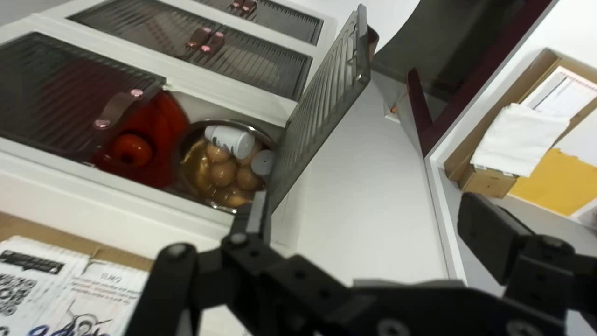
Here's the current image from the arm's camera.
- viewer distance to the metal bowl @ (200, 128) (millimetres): 523
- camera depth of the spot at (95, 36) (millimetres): 518
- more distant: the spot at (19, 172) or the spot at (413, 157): spot at (413, 157)
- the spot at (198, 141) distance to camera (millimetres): 545
